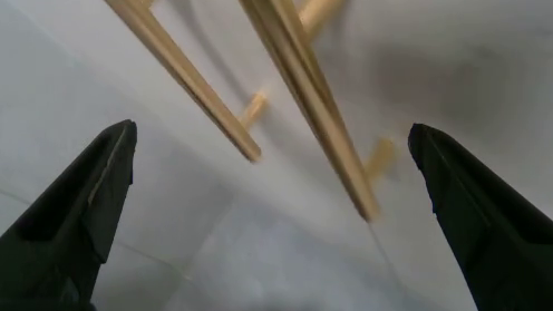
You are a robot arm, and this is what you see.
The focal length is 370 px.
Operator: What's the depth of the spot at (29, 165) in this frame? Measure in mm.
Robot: 467 mm
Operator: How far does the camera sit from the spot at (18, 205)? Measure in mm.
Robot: 483 mm
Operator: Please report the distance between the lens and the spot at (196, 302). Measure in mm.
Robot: 845 mm
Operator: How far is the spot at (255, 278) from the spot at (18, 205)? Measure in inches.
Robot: 19.6 in
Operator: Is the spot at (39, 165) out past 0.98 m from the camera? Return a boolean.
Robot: False
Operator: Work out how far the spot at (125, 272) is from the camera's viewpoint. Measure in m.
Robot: 0.726 m
